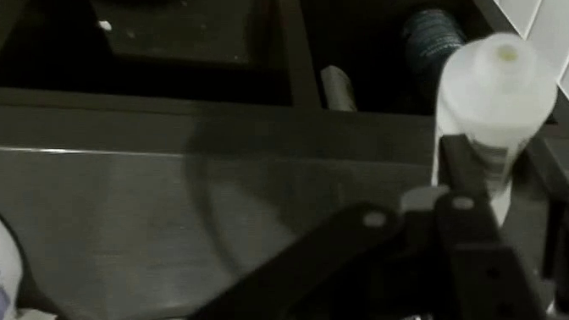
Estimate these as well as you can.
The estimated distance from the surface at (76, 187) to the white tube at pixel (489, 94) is 29.0cm.
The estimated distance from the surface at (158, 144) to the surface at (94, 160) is 3.5cm.
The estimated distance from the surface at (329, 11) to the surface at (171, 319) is 34.1cm.
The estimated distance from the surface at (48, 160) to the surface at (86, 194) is 2.9cm.
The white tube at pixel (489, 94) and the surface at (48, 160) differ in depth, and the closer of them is the white tube at pixel (489, 94).
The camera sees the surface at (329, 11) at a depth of 63.6cm.
